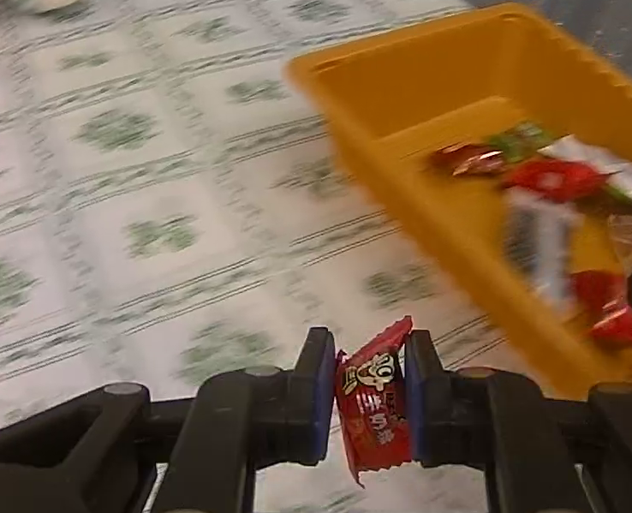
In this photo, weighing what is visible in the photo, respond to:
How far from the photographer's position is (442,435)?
9.8cm

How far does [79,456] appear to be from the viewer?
7.7 cm

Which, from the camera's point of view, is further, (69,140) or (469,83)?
(469,83)

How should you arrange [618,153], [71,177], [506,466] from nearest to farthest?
1. [506,466]
2. [71,177]
3. [618,153]

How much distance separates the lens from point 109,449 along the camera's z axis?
82mm

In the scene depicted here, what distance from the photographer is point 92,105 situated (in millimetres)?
402

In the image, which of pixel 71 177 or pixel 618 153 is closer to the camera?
pixel 71 177

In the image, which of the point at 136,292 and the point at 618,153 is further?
the point at 618,153

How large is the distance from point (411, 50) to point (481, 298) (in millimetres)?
172

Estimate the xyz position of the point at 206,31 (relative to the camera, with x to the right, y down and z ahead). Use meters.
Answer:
(-0.088, -0.174, 0.472)

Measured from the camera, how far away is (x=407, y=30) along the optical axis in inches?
15.47

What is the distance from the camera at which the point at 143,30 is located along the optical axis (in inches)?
18.36

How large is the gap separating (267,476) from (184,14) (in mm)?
372

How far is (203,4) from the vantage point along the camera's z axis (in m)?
0.50

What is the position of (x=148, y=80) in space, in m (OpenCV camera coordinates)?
(-0.118, -0.120, 0.424)

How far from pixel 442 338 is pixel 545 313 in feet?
0.24

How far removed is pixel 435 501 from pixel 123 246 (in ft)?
0.68

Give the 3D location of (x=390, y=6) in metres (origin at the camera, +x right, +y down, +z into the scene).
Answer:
(0.064, -0.218, 0.527)

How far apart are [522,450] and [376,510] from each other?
20.5 centimetres

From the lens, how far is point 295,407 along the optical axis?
10.2 cm

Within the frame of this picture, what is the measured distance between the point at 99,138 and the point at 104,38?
0.12 meters

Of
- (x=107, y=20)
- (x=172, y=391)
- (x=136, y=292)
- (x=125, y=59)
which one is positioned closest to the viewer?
(x=172, y=391)

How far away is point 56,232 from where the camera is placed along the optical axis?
1.105 ft
